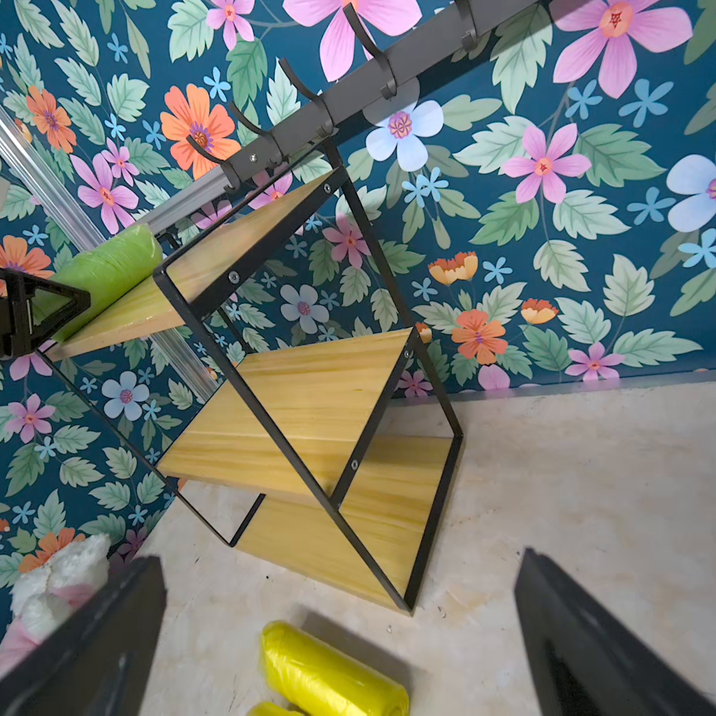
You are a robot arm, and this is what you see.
Question: Down or up in the picture: which way must the yellow roll located at x=324, y=682 go to end up at the green roll located at x=109, y=269?
A. up
B. down
Answer: A. up

Question: Going by the image alone, is the yellow roll located at x=324, y=682 on the right or the left of the green roll located at x=109, y=269?
A. left
B. right
Answer: B. right

